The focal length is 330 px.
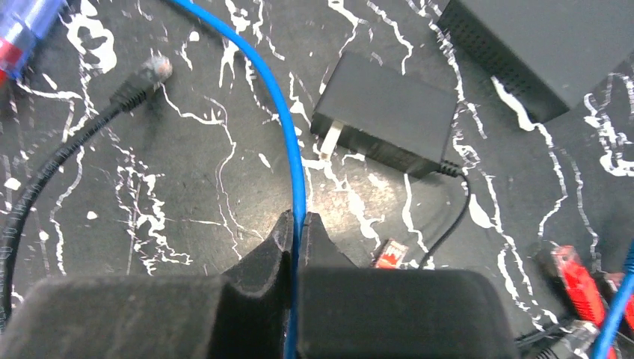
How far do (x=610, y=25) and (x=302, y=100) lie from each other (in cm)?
19.8

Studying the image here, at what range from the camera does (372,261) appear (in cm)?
18.8

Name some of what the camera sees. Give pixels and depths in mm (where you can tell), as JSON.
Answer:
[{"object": "black power adapter", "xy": [389, 123], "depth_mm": 172}, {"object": "blue cable", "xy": [291, 134]}, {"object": "black-corded plug", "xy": [142, 78], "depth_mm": 183}]

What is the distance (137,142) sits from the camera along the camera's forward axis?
192 millimetres

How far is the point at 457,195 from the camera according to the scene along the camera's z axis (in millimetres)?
199

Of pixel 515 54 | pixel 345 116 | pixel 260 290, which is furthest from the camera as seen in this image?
pixel 515 54

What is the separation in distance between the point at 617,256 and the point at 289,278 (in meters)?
0.216

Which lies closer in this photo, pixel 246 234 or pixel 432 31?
pixel 246 234

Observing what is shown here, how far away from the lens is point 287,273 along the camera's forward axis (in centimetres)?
9.8

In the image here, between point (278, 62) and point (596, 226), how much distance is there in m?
0.227

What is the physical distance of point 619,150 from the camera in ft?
0.698

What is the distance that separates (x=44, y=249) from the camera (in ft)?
0.581

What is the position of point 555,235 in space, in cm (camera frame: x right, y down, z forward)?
(14.7, 3.3, 19.8)

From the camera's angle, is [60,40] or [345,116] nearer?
[345,116]

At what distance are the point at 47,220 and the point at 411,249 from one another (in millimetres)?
208

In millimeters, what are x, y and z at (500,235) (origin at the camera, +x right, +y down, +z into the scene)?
(111, 32, 196)

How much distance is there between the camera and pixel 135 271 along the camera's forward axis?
17.8 cm

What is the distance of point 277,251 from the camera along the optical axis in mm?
97
